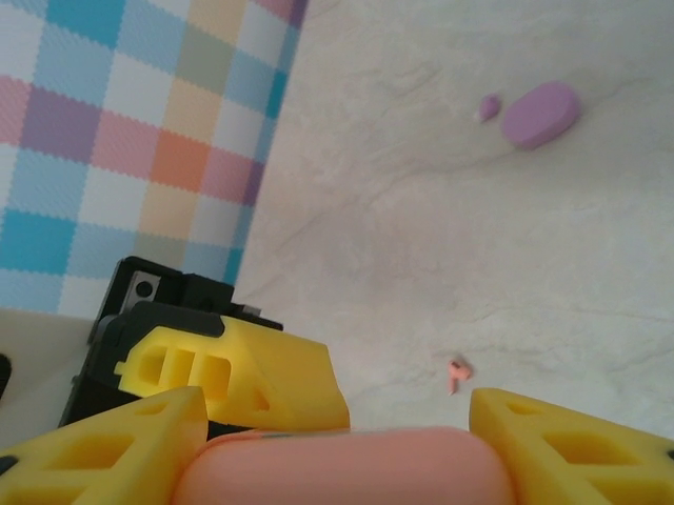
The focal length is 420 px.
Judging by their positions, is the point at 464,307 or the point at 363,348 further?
the point at 363,348

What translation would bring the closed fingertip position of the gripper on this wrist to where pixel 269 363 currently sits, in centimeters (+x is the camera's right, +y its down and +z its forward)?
(-1.7, -0.8, 0.8)

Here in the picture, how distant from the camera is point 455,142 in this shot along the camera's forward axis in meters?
0.43

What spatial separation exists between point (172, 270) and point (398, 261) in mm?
334

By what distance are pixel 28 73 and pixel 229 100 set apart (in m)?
0.29

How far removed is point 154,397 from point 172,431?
1.6 cm

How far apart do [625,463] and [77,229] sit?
0.72m

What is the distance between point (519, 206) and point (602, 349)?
5.27 inches

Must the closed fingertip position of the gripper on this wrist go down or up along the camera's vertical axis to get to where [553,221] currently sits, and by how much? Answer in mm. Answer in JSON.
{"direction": "up", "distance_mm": 62}

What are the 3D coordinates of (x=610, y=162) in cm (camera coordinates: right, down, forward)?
(21.6, -7.1, 31.8)

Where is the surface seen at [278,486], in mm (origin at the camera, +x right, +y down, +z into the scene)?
(-9, 37, 65)

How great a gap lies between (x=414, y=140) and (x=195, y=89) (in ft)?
1.37

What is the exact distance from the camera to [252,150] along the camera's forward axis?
782 mm

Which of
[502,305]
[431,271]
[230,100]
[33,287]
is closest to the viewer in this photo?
[502,305]

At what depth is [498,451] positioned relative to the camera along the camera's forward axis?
7.1cm

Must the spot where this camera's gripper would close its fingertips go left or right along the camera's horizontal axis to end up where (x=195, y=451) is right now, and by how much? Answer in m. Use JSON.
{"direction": "left", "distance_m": 0.027}

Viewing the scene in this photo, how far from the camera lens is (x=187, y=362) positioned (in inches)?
4.32

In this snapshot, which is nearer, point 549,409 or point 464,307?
point 549,409

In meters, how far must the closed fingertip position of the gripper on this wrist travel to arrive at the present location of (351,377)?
0.41

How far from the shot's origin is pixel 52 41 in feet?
1.85

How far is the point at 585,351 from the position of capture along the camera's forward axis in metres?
0.31

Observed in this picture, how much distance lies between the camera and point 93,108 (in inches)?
23.97

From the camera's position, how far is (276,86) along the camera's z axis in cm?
78.4

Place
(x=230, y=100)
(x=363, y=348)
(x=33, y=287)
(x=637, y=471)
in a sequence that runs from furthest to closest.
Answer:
1. (x=230, y=100)
2. (x=33, y=287)
3. (x=363, y=348)
4. (x=637, y=471)

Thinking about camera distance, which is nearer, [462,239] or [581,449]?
[581,449]

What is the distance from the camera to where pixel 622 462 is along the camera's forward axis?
0.06m

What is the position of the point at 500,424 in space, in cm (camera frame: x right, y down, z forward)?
(3.0, 3.0, 7.2)
